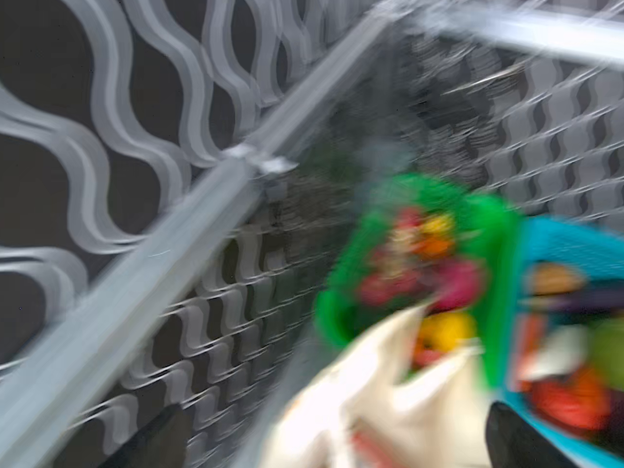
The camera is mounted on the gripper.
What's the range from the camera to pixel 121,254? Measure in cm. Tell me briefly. In camera coordinates, pixel 121,254 has a depth of 20.3 cm.
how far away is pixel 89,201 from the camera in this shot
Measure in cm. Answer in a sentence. Relative to the camera, pixel 89,201 sits at a depth of 17.9 cm.
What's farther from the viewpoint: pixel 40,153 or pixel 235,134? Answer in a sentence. In terms of distance to the camera, between pixel 40,153 and pixel 235,134 the larger belongs to pixel 235,134.
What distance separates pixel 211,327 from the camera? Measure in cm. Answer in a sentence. In this image, the depth of pixel 211,327 is roughly 33.0 cm.
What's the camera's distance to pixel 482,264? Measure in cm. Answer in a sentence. From the viewpoint of this photo, pixel 482,264 is 56.7 cm away.
